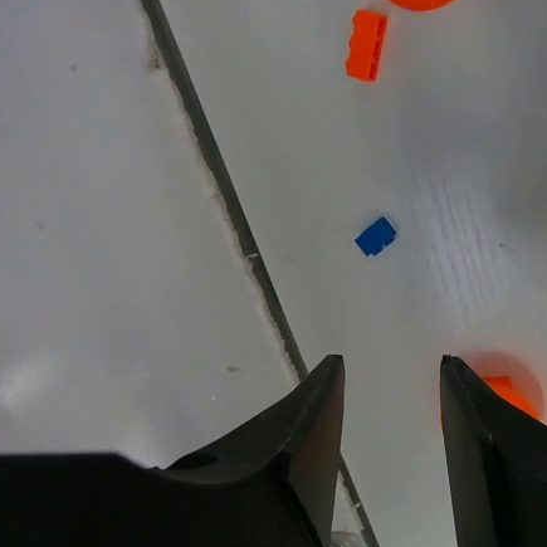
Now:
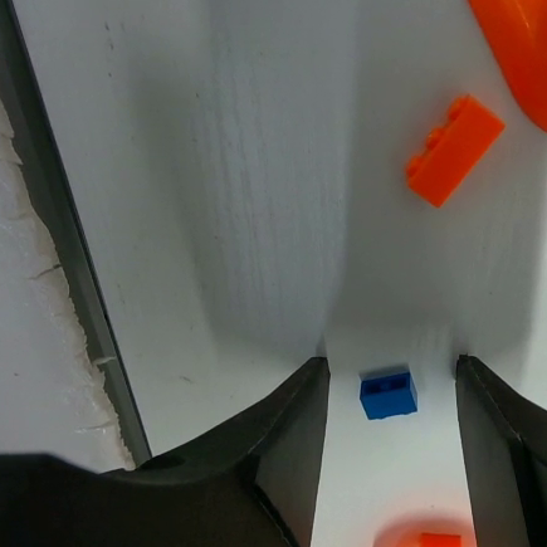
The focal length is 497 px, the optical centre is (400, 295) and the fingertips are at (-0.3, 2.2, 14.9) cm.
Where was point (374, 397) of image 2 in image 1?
[365, 238]
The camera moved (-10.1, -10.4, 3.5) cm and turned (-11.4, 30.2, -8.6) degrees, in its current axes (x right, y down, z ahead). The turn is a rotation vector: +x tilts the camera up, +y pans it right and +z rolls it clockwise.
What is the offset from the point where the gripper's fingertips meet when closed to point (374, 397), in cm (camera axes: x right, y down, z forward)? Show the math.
Same point in image 1: (365, 238)
Lens distortion: small
Corrected for the turn = (365, 238) rotated by (11.4, -30.2, 8.6) degrees = (73, 79)
Disparity in y = 79 − 397 = -318 px
Pixels from centre = 79 − 295 = -216 px
Depth = (focal length × move down − pixels from centre × move ahead) ÷ disparity = (497 × (-10.4) − (-216) × 3.5) ÷ (-318) = (-5168.8 − (-756)) ÷ (-318) = -4412.8 ÷ (-318) = 13.9 cm
Right of the camera = (x − centre x) × depth ÷ focal length = (374 − 400) × 13.9 ÷ 497 = -0.7 cm
Down from the camera = (y − centre y) × depth ÷ focal length = (397 − 295) × 13.9 ÷ 497 = 2.9 cm
Offset = (right, down, depth) − fingertips = (-0.7, 2.9, 13.9) − (-0.3, 2.2, 14.9) = (-0.4, 0.7, -1.0) cm
Between the fingers? yes
